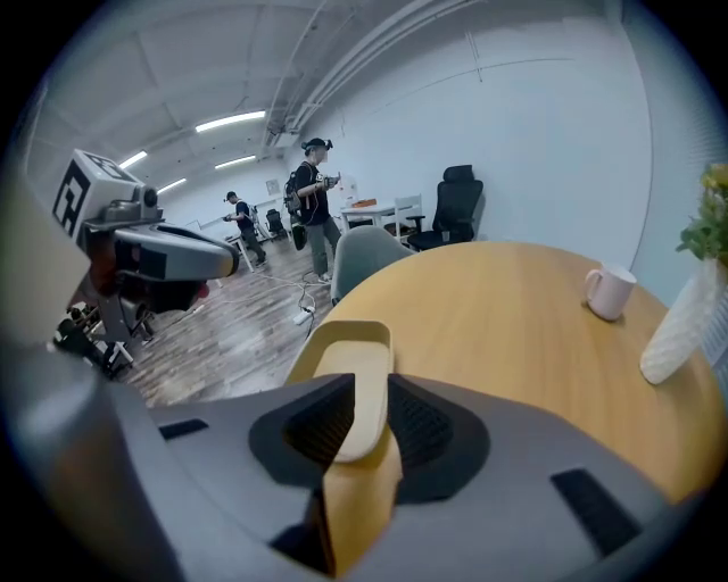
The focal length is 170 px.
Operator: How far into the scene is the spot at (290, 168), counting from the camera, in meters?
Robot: 5.033
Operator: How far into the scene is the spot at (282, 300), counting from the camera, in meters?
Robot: 2.027
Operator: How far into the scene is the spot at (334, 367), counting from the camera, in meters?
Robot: 0.245
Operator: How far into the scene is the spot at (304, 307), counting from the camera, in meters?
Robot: 1.837
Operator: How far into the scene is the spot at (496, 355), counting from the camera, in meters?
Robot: 0.201
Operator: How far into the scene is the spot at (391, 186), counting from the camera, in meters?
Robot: 2.458
